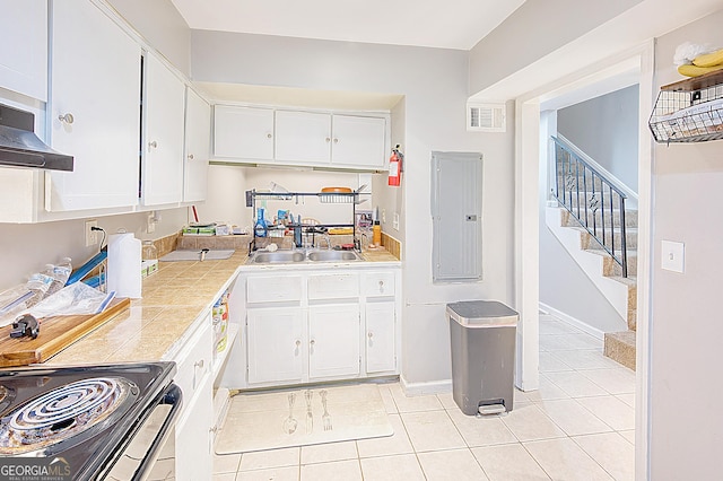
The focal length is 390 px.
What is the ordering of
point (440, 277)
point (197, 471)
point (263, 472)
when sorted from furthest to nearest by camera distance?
1. point (440, 277)
2. point (263, 472)
3. point (197, 471)

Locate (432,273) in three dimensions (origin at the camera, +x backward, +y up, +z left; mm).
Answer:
(-2805, -242, -514)

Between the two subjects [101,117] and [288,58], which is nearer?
[101,117]

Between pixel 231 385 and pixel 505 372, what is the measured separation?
1.85 metres

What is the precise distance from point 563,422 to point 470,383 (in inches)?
23.7

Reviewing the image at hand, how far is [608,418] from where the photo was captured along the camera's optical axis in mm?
2451

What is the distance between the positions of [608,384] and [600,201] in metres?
2.50

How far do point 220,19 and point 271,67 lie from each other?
15.4 inches

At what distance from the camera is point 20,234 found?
58.9 inches

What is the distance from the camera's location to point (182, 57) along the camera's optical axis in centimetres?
233

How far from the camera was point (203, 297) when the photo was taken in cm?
186

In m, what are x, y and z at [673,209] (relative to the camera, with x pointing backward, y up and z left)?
(-1.58, 0.13, -1.28)

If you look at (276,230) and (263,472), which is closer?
(263,472)

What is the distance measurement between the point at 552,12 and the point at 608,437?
2343 millimetres

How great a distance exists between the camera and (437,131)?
276 centimetres

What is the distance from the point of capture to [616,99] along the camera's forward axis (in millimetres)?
4766

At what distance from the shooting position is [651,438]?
169cm

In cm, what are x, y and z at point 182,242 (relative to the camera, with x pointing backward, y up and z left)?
(-320, -1, 149)

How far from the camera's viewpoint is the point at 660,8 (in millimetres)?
1411

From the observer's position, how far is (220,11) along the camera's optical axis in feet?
7.41

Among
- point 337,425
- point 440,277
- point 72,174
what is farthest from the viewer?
point 440,277

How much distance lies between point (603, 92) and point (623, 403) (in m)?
2.83
